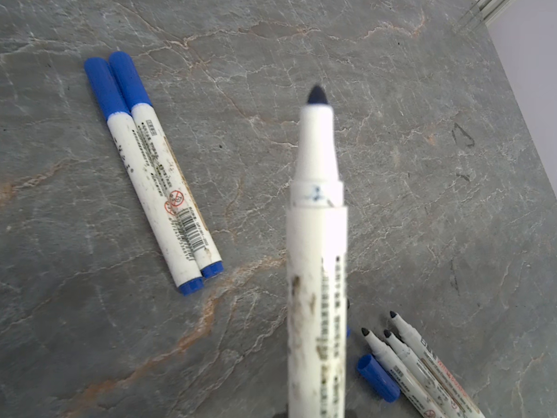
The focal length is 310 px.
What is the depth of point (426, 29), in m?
0.44
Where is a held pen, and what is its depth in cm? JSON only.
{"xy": [316, 318], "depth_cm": 6.3}
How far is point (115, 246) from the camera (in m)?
0.17
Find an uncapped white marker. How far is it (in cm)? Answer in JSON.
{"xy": [316, 269], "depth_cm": 6.2}
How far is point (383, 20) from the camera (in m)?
0.38
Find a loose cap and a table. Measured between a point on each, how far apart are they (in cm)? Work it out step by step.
Loose cap: pixel (378, 378), depth ≈ 21.8 cm
Table: pixel (0, 318), depth ≈ 13.8 cm
Gap in the image plane ≈ 19.2 cm
Depth gap = 21.8 - 13.8 = 8.0 cm
Total distance = sqrt(gap in the image plane^2 + depth gap^2) = sqrt(19.2^2 + 8.0^2) = 20.8 cm
